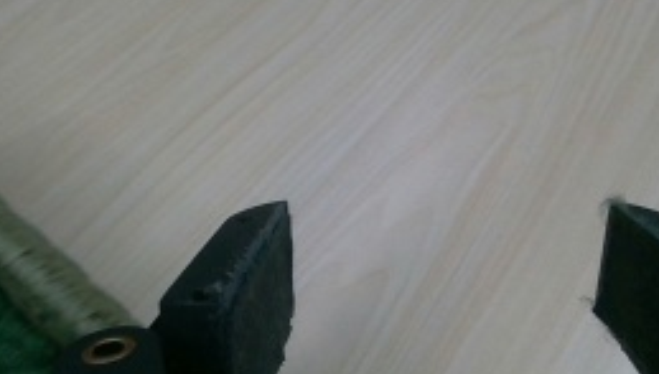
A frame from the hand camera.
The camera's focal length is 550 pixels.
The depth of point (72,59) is 34.1 cm.
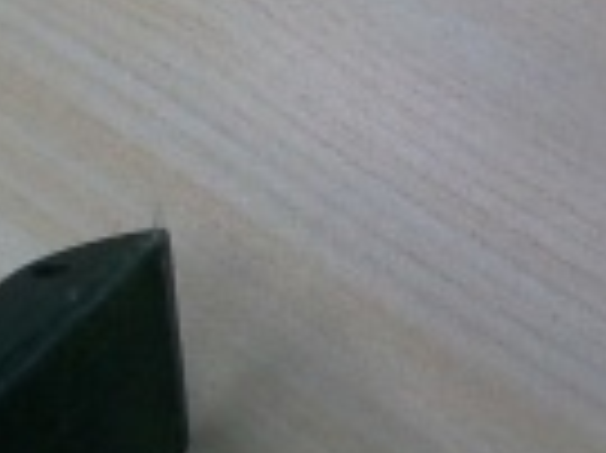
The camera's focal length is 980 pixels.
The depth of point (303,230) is 11.2 cm.
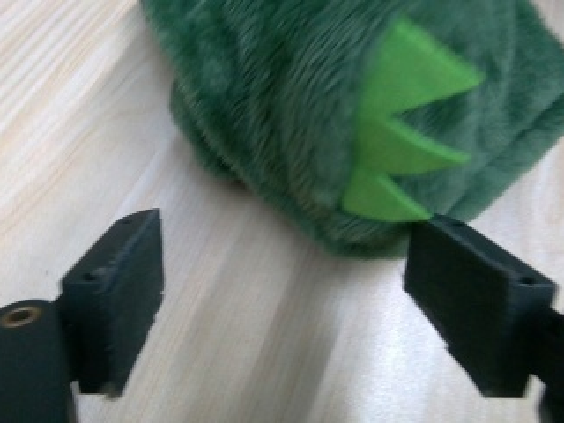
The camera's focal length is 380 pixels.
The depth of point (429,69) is 7.0 cm.
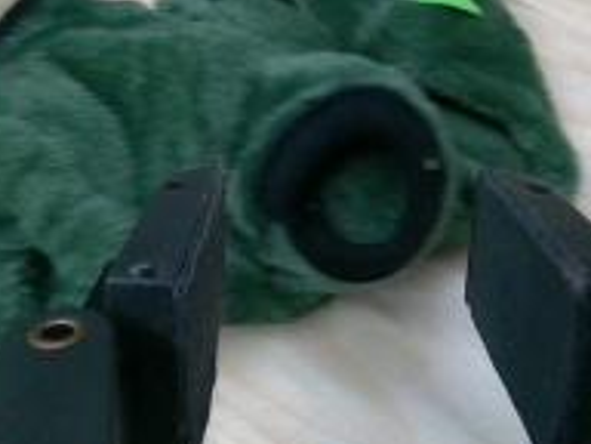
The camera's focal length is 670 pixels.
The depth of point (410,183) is 16.4 cm.
